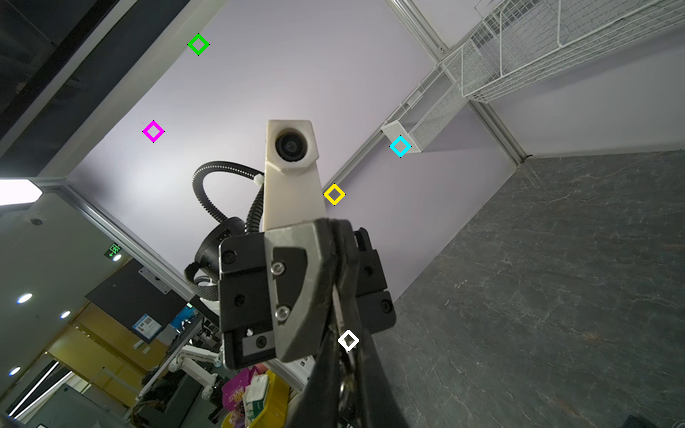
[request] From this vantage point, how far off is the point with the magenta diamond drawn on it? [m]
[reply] 0.680m.
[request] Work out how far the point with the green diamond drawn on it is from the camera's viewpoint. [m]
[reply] 0.666m.
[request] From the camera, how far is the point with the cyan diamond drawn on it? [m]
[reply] 0.693m.
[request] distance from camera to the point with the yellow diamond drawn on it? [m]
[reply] 0.754m.
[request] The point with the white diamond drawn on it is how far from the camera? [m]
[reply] 0.083m.
